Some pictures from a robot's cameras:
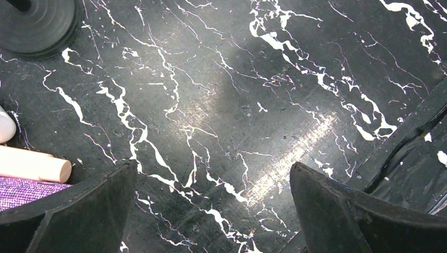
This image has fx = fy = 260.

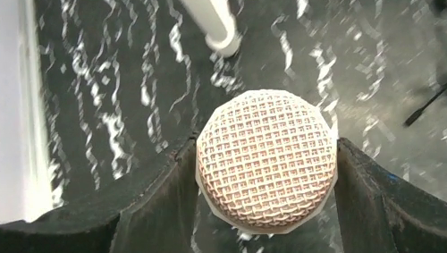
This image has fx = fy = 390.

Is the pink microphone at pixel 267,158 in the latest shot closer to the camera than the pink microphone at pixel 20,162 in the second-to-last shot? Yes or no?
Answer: Yes
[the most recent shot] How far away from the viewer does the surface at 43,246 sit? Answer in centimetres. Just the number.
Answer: 5.1
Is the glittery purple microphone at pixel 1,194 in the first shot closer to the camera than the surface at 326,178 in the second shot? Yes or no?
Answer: No
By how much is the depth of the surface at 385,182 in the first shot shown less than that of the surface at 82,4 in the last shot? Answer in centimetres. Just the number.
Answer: 27.5
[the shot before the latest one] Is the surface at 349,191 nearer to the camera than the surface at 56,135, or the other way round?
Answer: surface at 349,191
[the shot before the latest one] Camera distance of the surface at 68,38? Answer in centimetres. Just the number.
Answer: 29.9
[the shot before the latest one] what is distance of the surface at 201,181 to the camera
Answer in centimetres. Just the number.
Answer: 29.2
